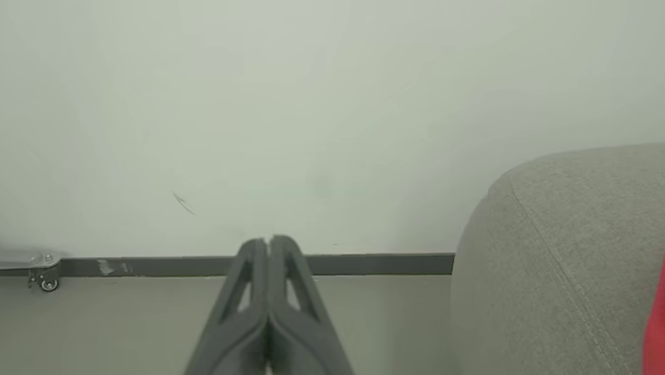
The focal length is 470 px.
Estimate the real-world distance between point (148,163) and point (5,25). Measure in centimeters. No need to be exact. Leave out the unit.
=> 32
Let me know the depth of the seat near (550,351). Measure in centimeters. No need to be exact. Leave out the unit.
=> 37
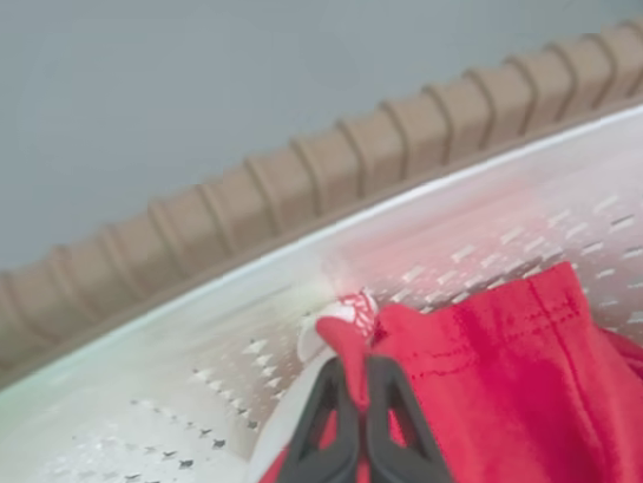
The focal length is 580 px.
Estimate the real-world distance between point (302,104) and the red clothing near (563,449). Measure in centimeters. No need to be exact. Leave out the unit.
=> 22
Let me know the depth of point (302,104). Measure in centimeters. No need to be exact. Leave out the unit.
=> 31
